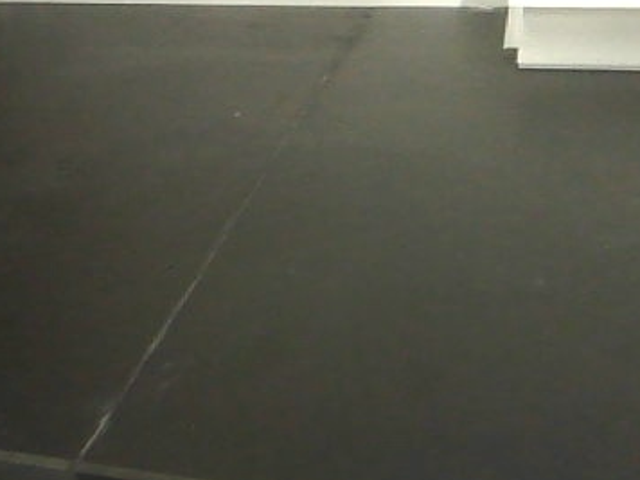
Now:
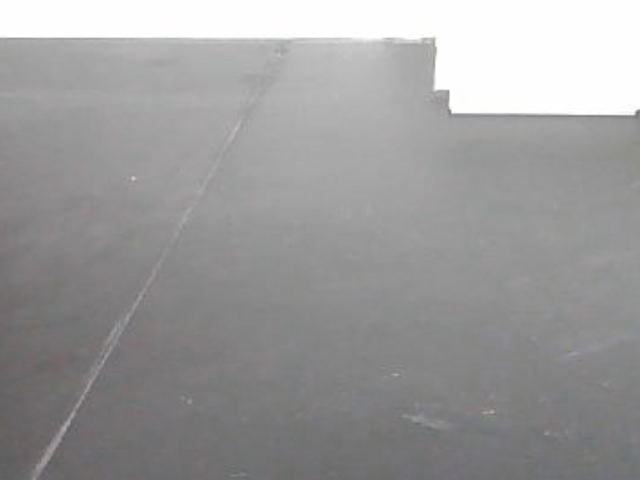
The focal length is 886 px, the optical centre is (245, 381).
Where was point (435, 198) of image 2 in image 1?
[501, 132]
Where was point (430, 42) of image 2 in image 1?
[502, 10]
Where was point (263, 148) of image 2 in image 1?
[349, 93]
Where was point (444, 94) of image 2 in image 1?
[513, 51]
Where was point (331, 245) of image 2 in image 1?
[409, 166]
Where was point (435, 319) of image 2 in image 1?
[496, 219]
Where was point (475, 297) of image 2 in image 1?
[531, 204]
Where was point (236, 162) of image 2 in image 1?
[325, 103]
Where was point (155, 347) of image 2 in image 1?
[261, 235]
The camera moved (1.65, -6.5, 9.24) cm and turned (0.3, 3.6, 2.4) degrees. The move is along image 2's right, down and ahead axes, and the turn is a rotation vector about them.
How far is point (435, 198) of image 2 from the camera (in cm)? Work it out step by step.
Match in image 1: (501, 132)
Lens distortion: small
Without the rotation = (501, 132) rotated by (-0.3, -3.6, -2.4) degrees = (431, 132)
Parallax in y = 132 - 198 = -66 px
Pixels from centre = 132 - 381 = -249 px
Depth = (focal length * move down - pixels from centre * move ahead) / parallax = (886 * (-6.5) - (-249) * 9.24) / (-66) = (-5759 - (-2300.76)) / (-66) = -3458.24 / (-66) = 52.4 cm
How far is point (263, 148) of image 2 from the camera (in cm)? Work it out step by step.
Match in image 1: (349, 93)
Lens distortion: small
Without the rotation = (349, 93) rotated by (-0.3, -3.6, -2.4) degrees = (281, 97)
Parallax in y = 97 - 148 = -51 px
Pixels from centre = 97 - 381 = -284 px
Depth = (focal length * move down - pixels from centre * move ahead) / parallax = (886 * (-6.5) - (-284) * 9.24) / (-51) = (-5759 - (-2624.16)) / (-51) = -3134.84 / (-51) = 61.5 cm
